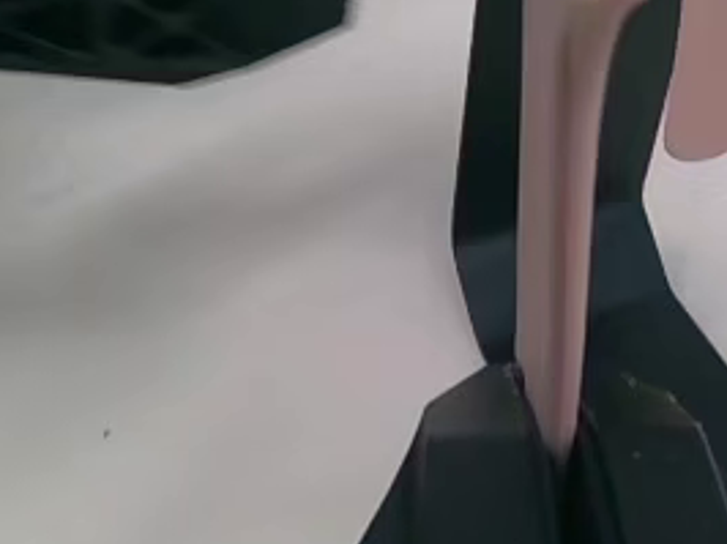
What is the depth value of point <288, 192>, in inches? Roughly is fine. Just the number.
11
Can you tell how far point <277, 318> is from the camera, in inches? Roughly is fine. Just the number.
10
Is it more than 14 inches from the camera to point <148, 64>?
No.
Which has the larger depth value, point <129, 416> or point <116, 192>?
point <116, 192>
